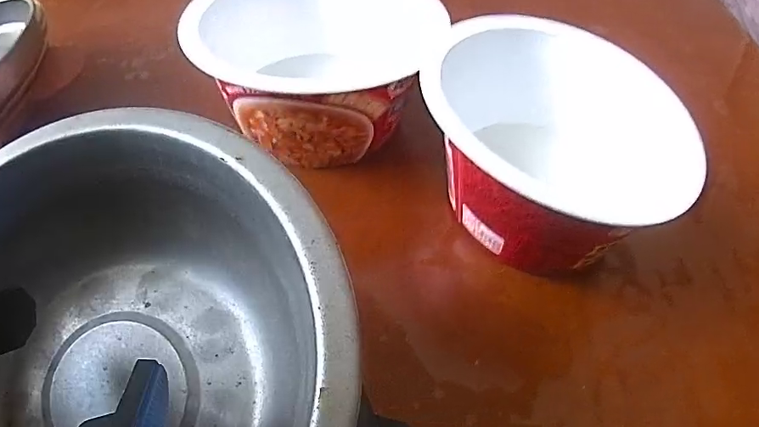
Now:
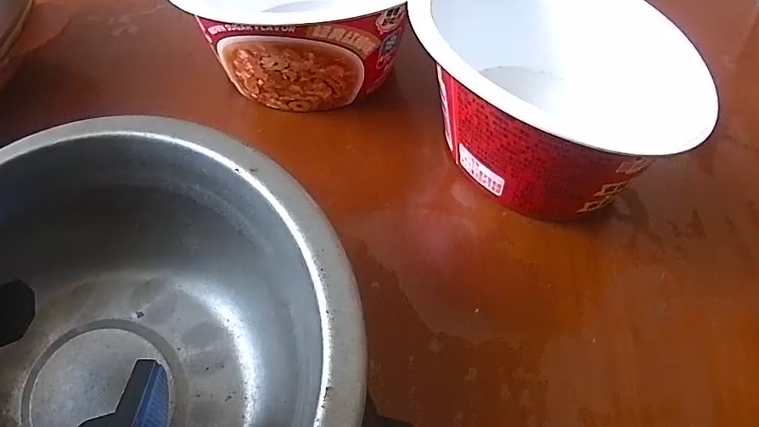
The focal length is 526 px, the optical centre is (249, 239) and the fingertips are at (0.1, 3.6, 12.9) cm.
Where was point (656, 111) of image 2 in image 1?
[645, 177]
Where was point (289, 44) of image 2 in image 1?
[305, 108]
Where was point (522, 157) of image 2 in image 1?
[521, 222]
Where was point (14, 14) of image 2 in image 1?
[31, 60]
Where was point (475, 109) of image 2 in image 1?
[479, 178]
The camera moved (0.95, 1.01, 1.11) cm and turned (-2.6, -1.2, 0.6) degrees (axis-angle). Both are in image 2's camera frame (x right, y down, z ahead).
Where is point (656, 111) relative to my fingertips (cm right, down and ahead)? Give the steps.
Match in image 1: (645, 177)
Lens distortion: too large to triangulate
Depth ≈ 13.7 cm
Right of the camera ≈ 14.1 cm
Down from the camera ≈ -4.4 cm
Offset = (right, down, depth) - fingertips = (14.1, -4.4, 13.7) - (0.1, 3.6, 12.9) = (14.0, -8.0, 0.8) cm
Between the fingers? no
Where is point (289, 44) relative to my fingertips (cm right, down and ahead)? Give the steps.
Match in image 1: (305, 108)
Lens distortion: too large to triangulate
Depth ≈ 16.4 cm
Right of the camera ≈ 1.3 cm
Down from the camera ≈ -6.4 cm
Offset = (right, down, depth) - fingertips = (1.3, -6.4, 16.4) - (0.1, 3.6, 12.9) = (1.2, -10.0, 3.5) cm
Between the fingers? no
